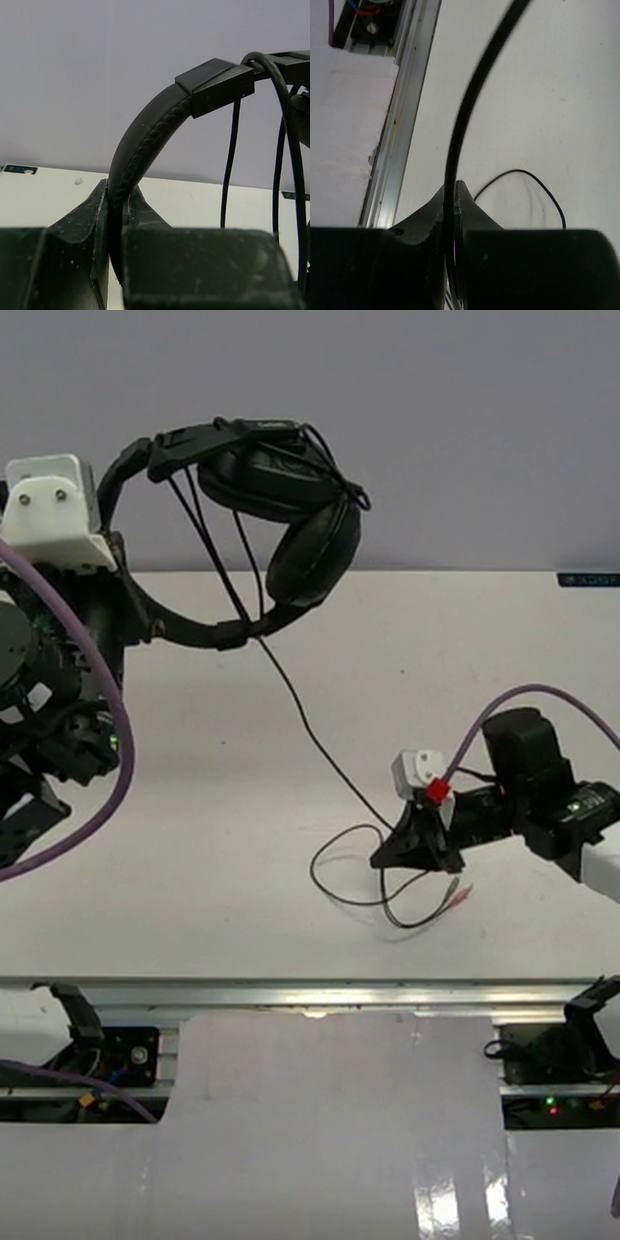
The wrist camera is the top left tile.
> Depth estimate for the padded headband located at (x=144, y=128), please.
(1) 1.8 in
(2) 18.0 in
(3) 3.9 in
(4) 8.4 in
3
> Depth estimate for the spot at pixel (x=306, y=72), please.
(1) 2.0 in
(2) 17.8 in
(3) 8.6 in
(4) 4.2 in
4
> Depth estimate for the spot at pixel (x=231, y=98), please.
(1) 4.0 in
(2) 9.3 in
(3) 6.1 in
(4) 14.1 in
1
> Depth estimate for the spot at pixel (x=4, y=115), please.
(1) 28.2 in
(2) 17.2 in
1
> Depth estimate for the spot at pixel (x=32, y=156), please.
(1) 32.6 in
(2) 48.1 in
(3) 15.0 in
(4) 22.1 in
1
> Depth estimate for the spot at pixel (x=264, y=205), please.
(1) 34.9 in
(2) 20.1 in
1
